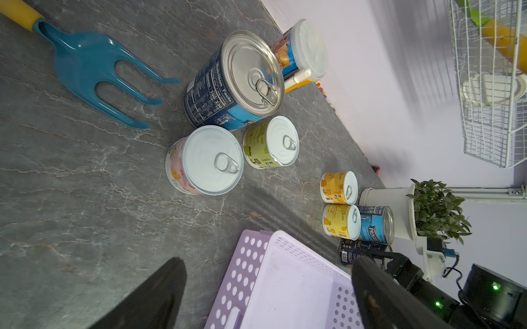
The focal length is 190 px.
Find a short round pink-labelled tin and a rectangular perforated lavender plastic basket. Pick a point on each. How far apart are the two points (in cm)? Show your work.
Short round pink-labelled tin: pixel (204, 162), depth ≈ 20.2 cm
Rectangular perforated lavender plastic basket: pixel (282, 288), depth ≈ 34.3 cm
Offset in the image plane ≈ 24.1 cm
Depth offset = 34.3 - 20.2 = 14.1 cm
Straight-line distance = √(offset in the image plane² + depth offset²) = √(24.1² + 14.1²) = 27.9 cm
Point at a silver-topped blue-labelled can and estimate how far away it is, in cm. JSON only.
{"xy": [235, 91], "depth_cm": 18.2}
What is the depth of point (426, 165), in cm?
66.6
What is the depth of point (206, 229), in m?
0.260
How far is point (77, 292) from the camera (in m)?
0.173
